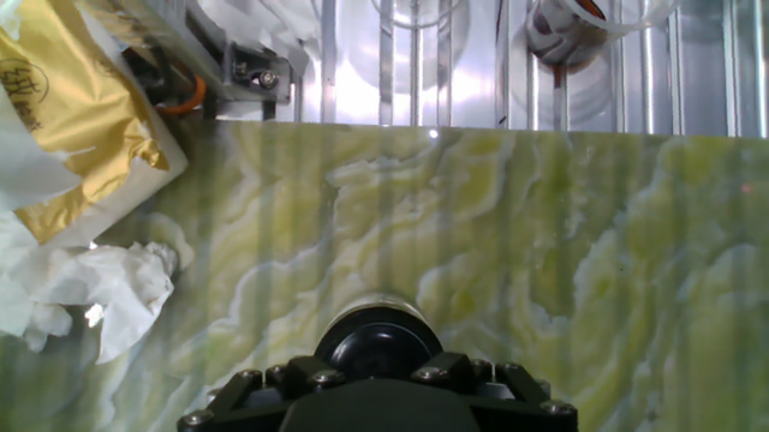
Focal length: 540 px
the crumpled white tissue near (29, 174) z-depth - 28 cm
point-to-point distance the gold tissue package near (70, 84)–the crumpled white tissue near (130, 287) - 12 cm
